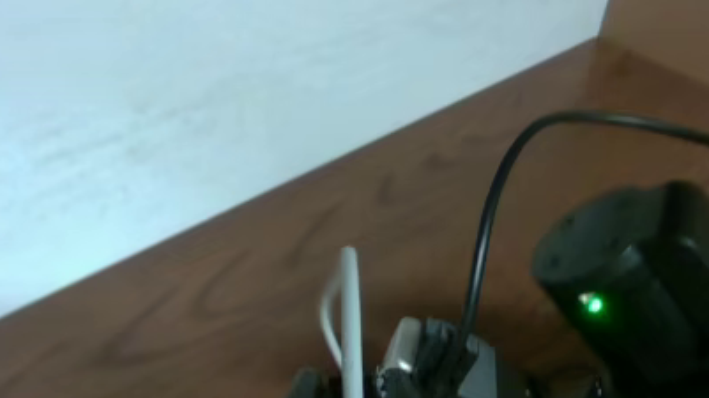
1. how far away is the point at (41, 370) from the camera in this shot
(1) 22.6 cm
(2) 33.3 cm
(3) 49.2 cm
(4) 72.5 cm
3
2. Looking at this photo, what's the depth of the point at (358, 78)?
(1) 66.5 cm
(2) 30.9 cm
1
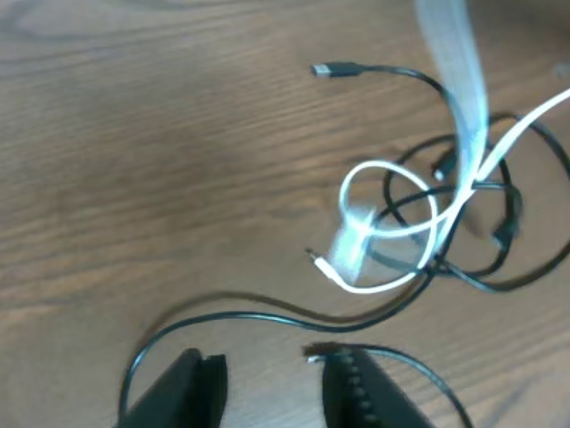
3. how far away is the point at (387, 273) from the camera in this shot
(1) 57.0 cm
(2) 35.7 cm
2
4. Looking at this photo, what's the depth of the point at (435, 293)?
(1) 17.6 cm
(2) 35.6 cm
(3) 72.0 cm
2
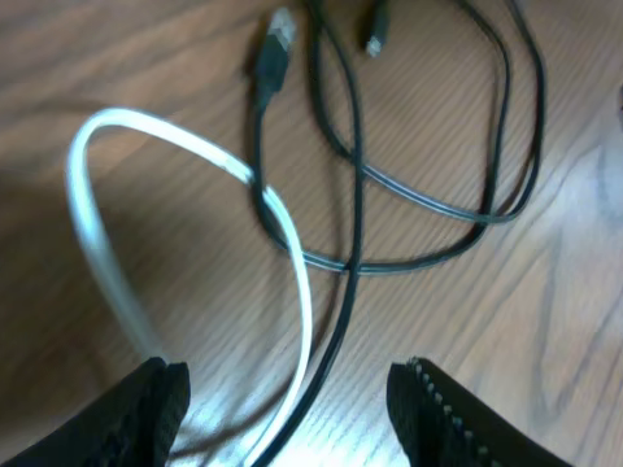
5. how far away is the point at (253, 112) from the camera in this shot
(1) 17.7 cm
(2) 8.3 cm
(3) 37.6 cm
1
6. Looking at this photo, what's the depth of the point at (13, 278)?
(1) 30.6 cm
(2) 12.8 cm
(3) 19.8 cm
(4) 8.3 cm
2
